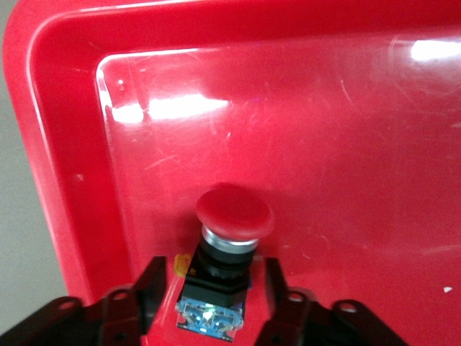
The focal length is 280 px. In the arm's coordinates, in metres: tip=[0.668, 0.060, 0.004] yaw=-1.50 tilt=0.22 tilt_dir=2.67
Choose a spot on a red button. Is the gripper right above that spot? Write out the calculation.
Red button: at (233, 212)
Where the gripper would land: (215, 281)
Offset right in the image ≈ 0.014 m
Offset up in the image ≈ 0.053 m
Image right, in the arm's axes = (cos(yaw), sin(yaw)) = (cos(-1.50), sin(-1.50)) = (0.071, -0.997)
Image up, in the arm's axes = (-sin(yaw), cos(yaw)) = (0.997, 0.071)
Move = offset right * image right + offset up * image up = 0.014 * (0.071, -0.997) + 0.053 * (0.997, 0.071) = (0.054, -0.010) m
Target = tip + move = (0.668, 0.060) + (0.054, -0.010) = (0.722, 0.050) m
Distance to move = sqrt(0.054^2 + (-0.010)^2) = 0.055 m
Lined up (within 0.02 m)? 0.055 >= 0.02, so no
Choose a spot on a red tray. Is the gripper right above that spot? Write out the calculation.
Red tray: at (319, 104)
Where the gripper would land: (215, 281)
Offset right in the image ≈ 0.054 m
Offset up in the image ≈ 0.100 m
Image right, in the arm's axes = (cos(yaw), sin(yaw)) = (cos(-1.50), sin(-1.50)) = (0.071, -0.997)
Image up, in the arm's axes = (-sin(yaw), cos(yaw)) = (0.997, 0.071)
Move = offset right * image right + offset up * image up = 0.054 * (0.071, -0.997) + 0.100 * (0.997, 0.071) = (0.104, -0.047) m
Target = tip + move = (0.668, 0.060) + (0.104, -0.047) = (0.772, 0.013) m
Distance to move = sqrt(0.104^2 + (-0.047)^2) = 0.114 m
Lined up (within 0.02 m)? 0.114 >= 0.02, so no
